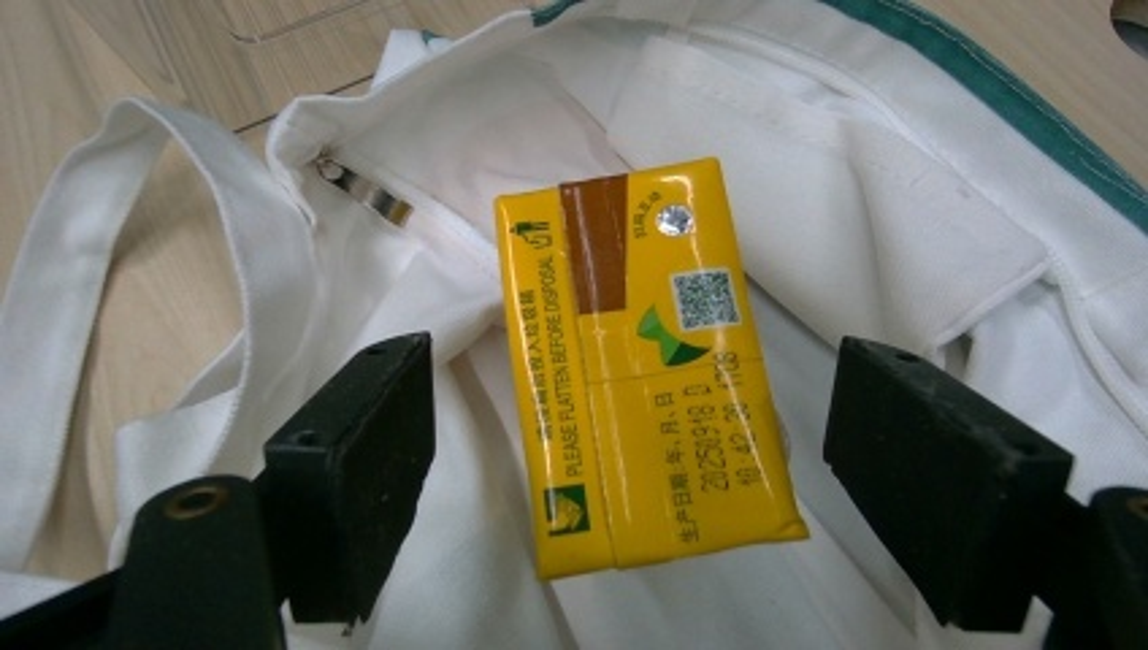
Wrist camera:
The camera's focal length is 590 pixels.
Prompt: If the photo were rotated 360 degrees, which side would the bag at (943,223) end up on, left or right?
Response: right

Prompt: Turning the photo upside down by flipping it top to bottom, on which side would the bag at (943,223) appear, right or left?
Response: right

